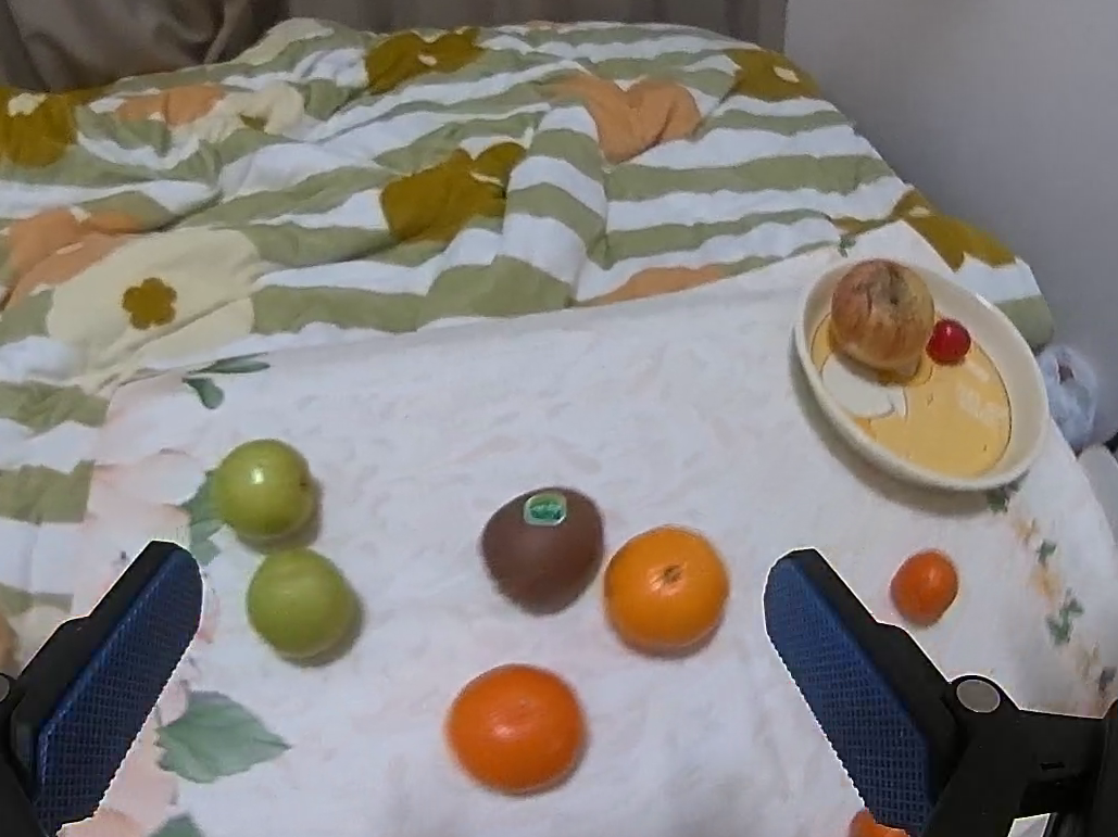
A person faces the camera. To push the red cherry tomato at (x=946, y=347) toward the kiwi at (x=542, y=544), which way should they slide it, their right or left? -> right
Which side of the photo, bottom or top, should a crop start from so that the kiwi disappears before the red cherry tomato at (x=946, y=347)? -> bottom
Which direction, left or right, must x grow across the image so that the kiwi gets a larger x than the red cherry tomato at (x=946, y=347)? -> left
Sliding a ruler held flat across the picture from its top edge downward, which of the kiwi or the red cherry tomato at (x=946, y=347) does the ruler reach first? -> the red cherry tomato
